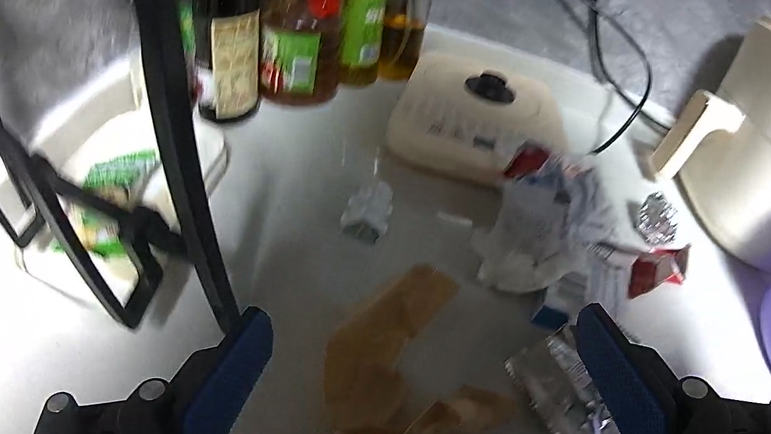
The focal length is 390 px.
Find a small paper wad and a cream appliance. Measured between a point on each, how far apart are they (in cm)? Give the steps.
Small paper wad: at (364, 387), depth ≈ 17.2 cm
Cream appliance: at (462, 117), depth ≈ 34.9 cm
Offset in the image plane ≈ 18.1 cm
Depth offset = 34.9 - 17.2 = 17.7 cm
Distance = √(offset in the image plane² + depth offset²) = √(18.1² + 17.7²) = 25.3 cm
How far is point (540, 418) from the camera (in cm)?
18.7
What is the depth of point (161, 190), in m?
0.227
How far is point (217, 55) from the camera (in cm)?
26.4
